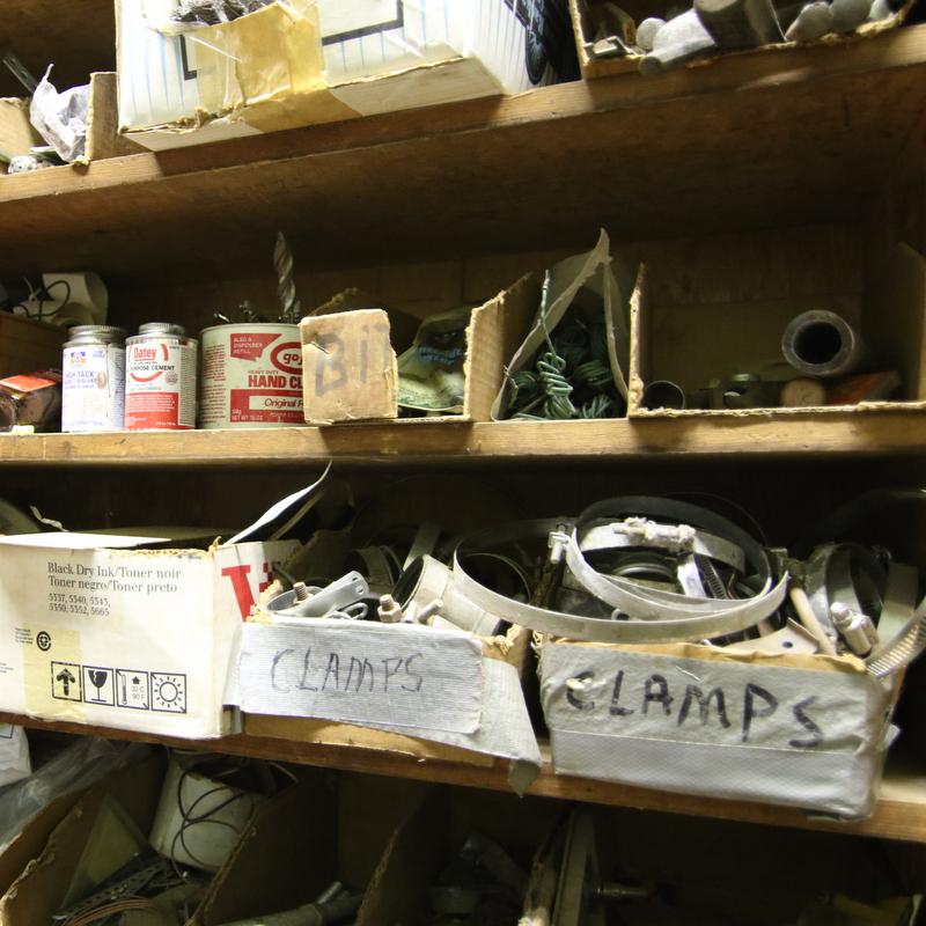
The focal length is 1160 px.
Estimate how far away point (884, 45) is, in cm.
84.9
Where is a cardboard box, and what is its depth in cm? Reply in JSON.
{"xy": [718, 722], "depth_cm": 85.0}
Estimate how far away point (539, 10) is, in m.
0.980
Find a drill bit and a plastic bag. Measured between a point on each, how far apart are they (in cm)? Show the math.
Drill bit: pixel (286, 281), depth ~ 111.7 cm
Plastic bag: pixel (61, 117), depth ~ 110.7 cm
Offset across the image ~ 26.4 cm
Depth offset = 111.7 - 110.7 = 1.0 cm
Straight-line distance = sqrt(offset across the image**2 + depth offset**2) = sqrt(26.4**2 + 1.0**2) = 26.4 cm
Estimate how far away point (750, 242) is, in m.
1.163
